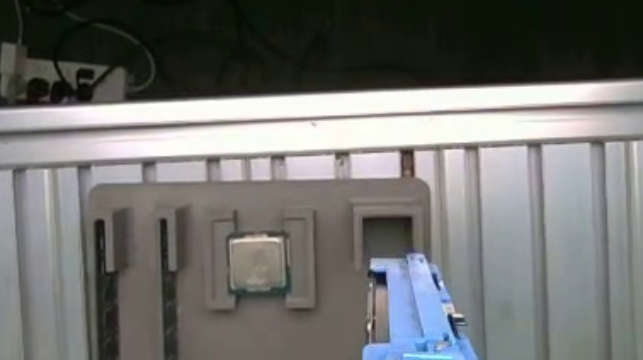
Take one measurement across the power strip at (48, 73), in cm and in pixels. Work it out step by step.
True size ~ 22.0 cm
Opposite edges: (0, 73), (126, 73)
Apparent size = 126 - 0 = 126 px
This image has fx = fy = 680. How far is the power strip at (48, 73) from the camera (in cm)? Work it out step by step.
Depth = focal length * true size / apparent size = 680 * 22.0 / 126 = 118.7 cm
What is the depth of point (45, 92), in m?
1.212
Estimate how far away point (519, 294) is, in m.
0.423
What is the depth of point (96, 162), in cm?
41.4
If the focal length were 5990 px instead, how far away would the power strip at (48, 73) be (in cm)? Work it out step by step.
Depth = focal length * true size / apparent size = 5990 * 22.0 / 126 = 1045.9 cm
